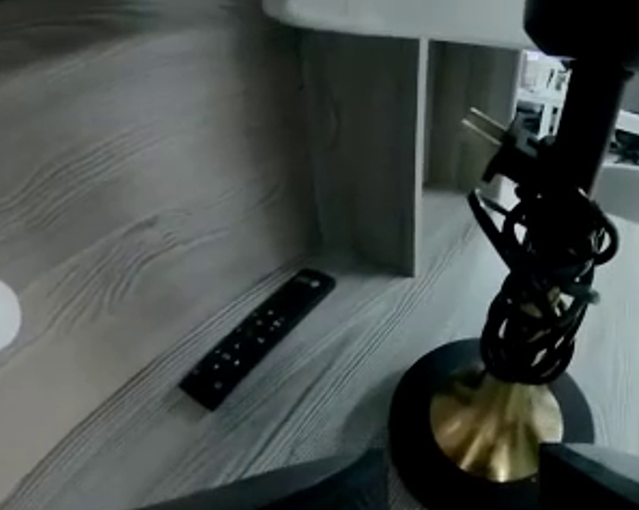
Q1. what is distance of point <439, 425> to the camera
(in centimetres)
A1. Around 18.1 centimetres

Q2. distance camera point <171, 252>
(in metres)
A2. Around 0.295 metres

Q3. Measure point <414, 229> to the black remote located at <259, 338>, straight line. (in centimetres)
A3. Around 17.3 centimetres

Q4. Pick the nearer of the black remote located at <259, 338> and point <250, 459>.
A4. Point <250, 459>

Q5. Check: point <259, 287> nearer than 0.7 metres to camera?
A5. Yes

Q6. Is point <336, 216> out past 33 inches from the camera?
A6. No

